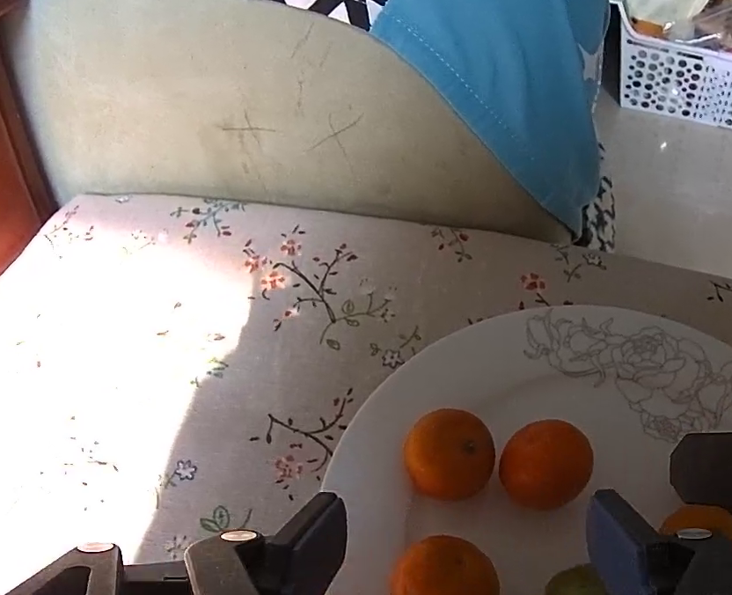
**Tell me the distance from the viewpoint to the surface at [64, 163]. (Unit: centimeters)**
37.3 cm

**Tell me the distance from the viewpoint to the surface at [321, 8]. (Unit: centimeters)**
26.5 cm

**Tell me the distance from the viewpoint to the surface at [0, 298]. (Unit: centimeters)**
32.4 cm

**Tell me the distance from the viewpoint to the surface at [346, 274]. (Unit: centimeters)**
30.8 cm

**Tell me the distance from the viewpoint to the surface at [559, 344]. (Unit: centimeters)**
25.9 cm

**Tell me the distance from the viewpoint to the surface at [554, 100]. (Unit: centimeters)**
26.9 cm

